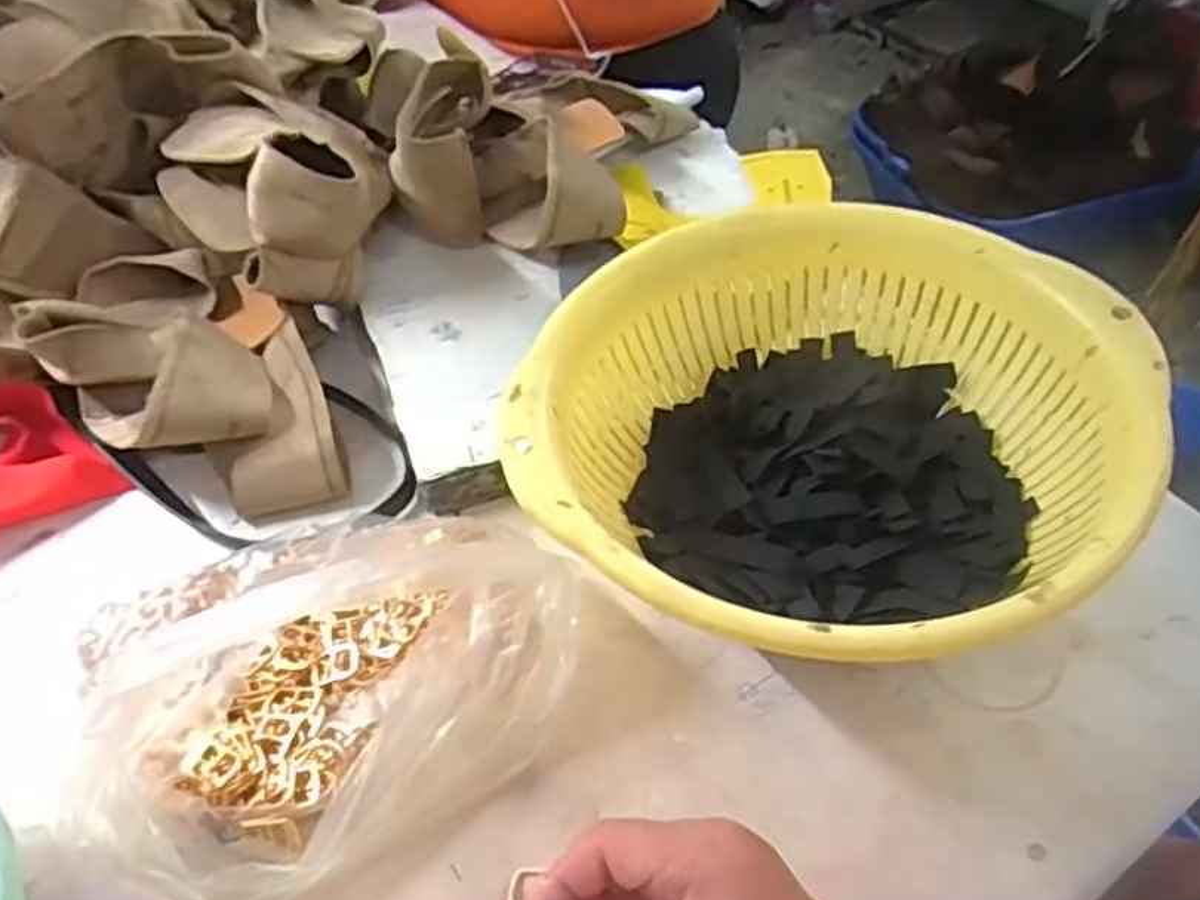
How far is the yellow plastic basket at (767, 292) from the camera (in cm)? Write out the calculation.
Edges: (499, 434), (1173, 434)
Physical span ≈ 32.4 cm
Apparent span = 1173 - 499 = 674 px
Focal length ≈ 900 px
Distance = focal length × physical span / apparent span = 900 × 32.4 / 674 = 43.3 cm
